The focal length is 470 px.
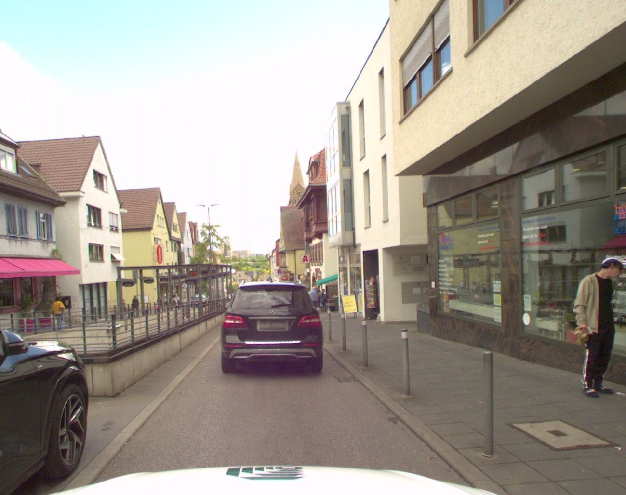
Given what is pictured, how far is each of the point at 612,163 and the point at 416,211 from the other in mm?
8221

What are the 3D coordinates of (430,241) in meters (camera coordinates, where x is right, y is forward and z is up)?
(3.08, 13.24, 0.12)

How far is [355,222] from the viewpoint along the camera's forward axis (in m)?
23.1

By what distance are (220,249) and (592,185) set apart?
3008cm

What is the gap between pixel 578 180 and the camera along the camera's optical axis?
1004cm

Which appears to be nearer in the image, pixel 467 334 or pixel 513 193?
pixel 513 193

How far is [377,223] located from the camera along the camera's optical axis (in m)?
19.2

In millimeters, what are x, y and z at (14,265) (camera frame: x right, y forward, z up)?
(-13809, 20035, -799)

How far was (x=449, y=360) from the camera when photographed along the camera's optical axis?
9153mm

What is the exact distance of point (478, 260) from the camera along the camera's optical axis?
503 inches

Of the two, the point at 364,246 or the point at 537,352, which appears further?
the point at 364,246

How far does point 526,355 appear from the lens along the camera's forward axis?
341 inches

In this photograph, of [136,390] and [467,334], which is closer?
[136,390]

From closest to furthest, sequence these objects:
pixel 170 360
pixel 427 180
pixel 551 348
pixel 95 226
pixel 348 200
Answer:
pixel 551 348, pixel 170 360, pixel 427 180, pixel 348 200, pixel 95 226

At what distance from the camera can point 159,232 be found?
53536 millimetres

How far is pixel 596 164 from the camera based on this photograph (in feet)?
24.1

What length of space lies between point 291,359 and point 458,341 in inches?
199

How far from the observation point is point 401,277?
60.9 feet

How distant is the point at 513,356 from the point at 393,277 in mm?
9596

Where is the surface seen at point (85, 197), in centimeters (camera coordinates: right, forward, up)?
(-1554, 3050, 333)

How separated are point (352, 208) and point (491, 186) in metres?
13.6

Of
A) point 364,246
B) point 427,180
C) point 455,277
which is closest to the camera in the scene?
point 455,277

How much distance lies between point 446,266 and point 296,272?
2266 inches
